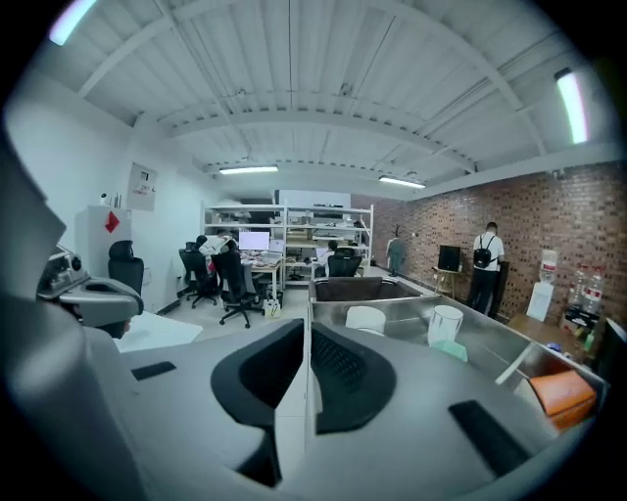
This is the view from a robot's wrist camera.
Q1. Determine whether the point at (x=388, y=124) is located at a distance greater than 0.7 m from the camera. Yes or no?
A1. yes

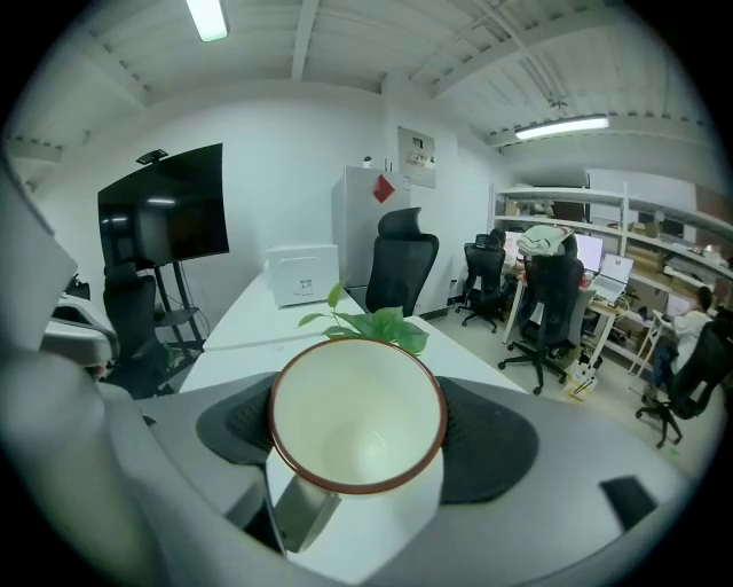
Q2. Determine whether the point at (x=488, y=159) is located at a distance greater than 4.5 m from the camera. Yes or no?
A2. no

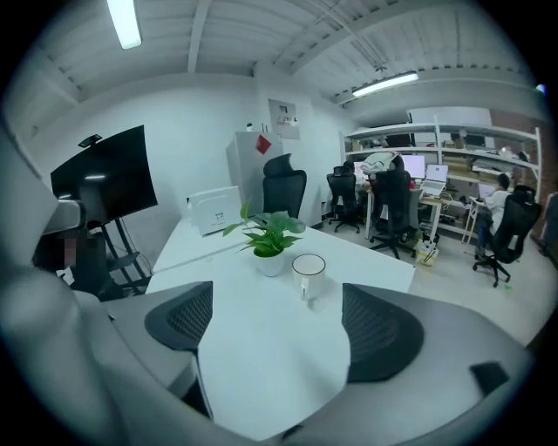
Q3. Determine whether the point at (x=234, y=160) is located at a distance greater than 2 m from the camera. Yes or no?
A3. no

